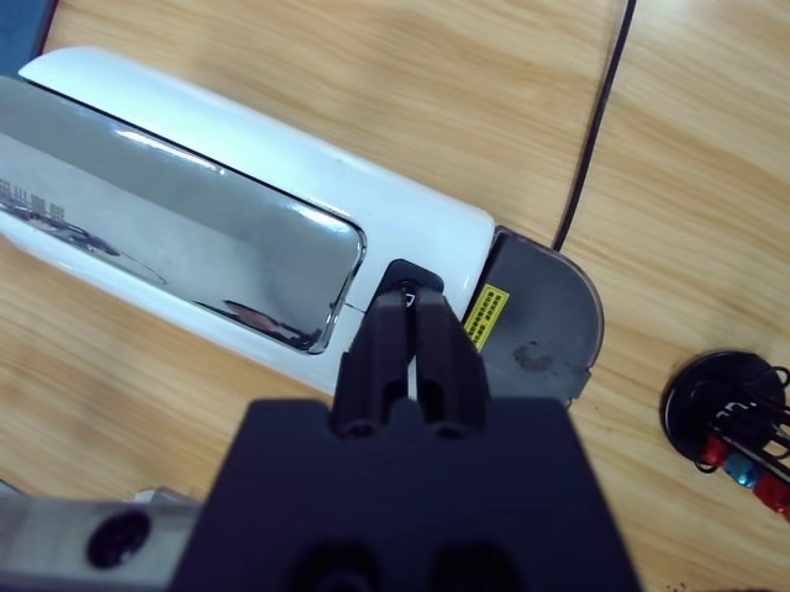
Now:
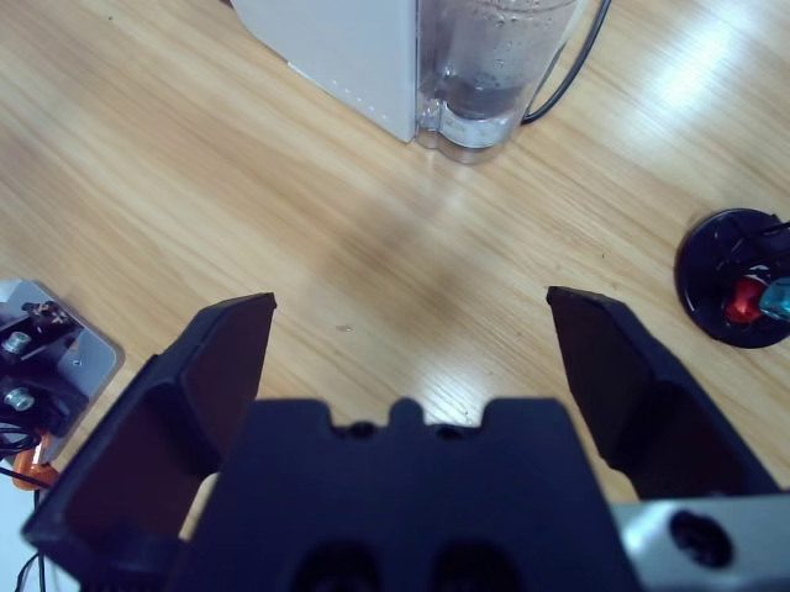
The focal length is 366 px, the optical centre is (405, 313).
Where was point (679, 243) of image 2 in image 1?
[664, 387]
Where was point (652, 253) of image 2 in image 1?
[639, 399]
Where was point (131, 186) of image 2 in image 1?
[206, 409]
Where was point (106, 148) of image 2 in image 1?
[175, 382]
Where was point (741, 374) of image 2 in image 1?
[718, 481]
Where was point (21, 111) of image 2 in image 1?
[89, 358]
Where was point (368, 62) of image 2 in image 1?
hidden
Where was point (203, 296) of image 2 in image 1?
hidden
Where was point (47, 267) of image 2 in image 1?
[166, 476]
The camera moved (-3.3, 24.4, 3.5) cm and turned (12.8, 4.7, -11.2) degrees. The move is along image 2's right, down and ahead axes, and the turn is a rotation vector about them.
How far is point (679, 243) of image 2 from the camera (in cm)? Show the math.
Match in image 1: (664, 387)
Lens distortion: small
Without the rotation = (664, 387) rotated by (-12.8, -4.7, 11.2) degrees = (614, 520)
Parallax in y = 520 - 243 = 277 px
Pixels from centre = 520 - 313 = 207 px
Depth = (focal length · move down - pixels from centre · move ahead) / parallax = (366 · 24.4 - 207 · 3.5) / 277 = (8930.4 - 724.5) / 277 = 8205.9 / 277 = 29.6 cm
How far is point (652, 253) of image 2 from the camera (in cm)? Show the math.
Match in image 1: (639, 399)
Lens distortion: small
Without the rotation = (639, 399) rotated by (-12.8, -4.7, 11.2) degrees = (589, 529)
Parallax in y = 529 - 253 = 276 px
Pixels from centre = 529 - 313 = 216 px
Depth = (focal length · move down - pixels from centre · move ahead) / parallax = (366 · 24.4 - 216 · 3.5) / 276 = (8930.4 - 756) / 276 = 8174.4 / 276 = 29.6 cm
